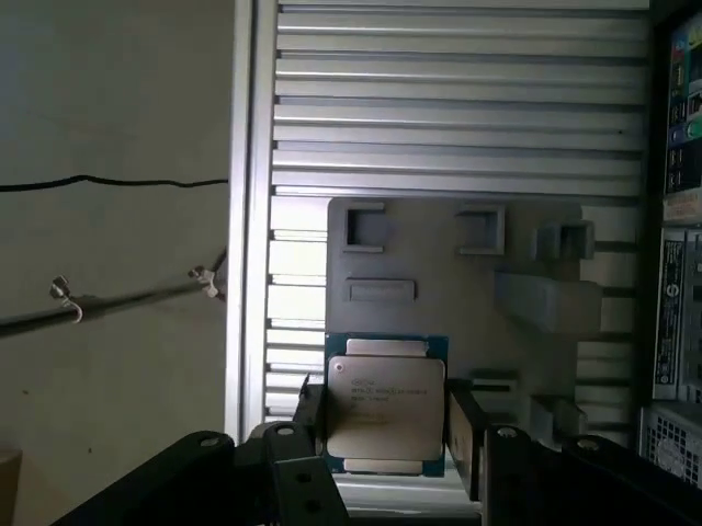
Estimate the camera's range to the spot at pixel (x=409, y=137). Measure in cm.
about 37.8 centimeters
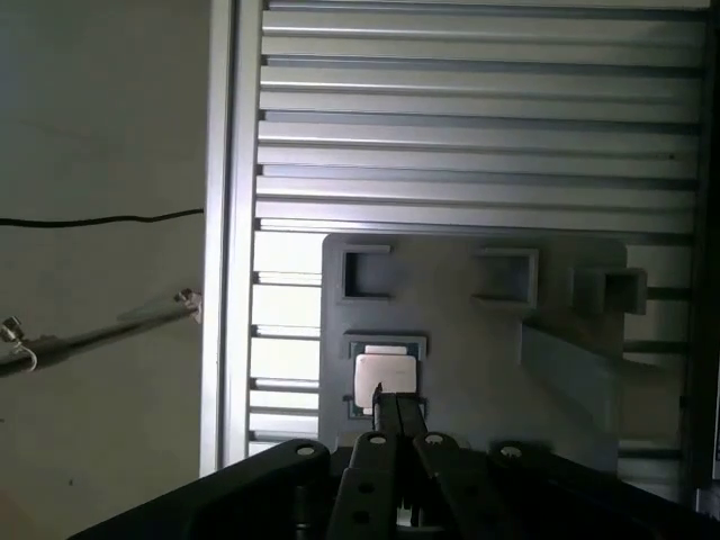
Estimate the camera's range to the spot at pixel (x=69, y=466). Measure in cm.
about 120.3 centimeters
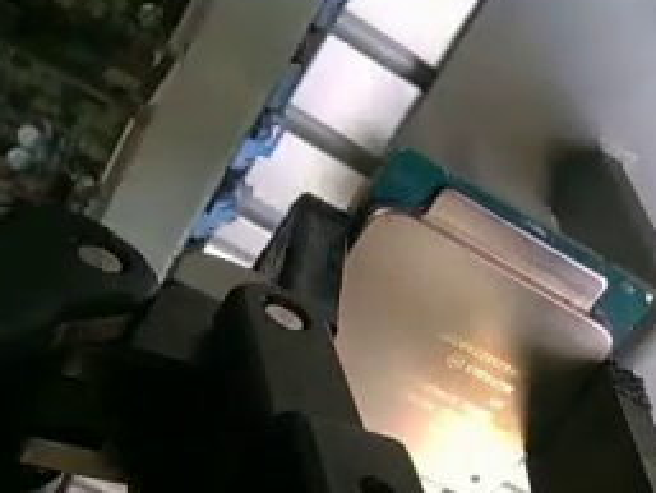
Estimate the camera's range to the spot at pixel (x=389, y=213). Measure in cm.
about 13.6 centimeters
